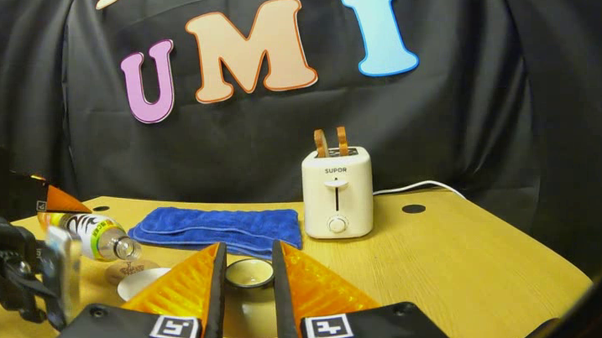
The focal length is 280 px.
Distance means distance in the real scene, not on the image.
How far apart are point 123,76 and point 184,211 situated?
72.3cm

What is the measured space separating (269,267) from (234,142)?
0.71 metres

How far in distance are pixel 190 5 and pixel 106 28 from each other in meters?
0.47

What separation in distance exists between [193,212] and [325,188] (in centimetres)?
30.1

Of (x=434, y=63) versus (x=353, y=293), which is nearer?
(x=353, y=293)

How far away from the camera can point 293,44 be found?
717mm

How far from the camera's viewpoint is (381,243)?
1.501ft

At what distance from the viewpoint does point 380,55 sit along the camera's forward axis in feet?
2.20

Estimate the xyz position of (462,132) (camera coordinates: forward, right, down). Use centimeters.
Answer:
(64.6, 45.2, -9.3)

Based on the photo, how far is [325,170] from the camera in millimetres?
465

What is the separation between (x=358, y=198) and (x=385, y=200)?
253 mm

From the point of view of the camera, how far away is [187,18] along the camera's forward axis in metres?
0.74

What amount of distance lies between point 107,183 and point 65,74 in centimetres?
64.9

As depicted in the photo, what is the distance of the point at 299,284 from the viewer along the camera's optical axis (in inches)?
4.18

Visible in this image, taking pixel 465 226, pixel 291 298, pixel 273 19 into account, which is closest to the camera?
pixel 291 298

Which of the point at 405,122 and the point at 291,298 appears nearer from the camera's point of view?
the point at 291,298

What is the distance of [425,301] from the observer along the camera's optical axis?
0.28 m

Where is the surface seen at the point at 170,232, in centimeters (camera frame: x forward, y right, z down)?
(48.3, -25.5, 15.6)

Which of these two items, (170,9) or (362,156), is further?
(170,9)

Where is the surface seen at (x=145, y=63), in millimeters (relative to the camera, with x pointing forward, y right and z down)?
(795, -568, -434)

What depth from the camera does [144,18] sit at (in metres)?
0.77

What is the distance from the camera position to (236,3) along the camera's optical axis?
723 mm

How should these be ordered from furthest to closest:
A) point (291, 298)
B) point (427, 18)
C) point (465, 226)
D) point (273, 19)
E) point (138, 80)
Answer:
point (138, 80) → point (273, 19) → point (427, 18) → point (465, 226) → point (291, 298)
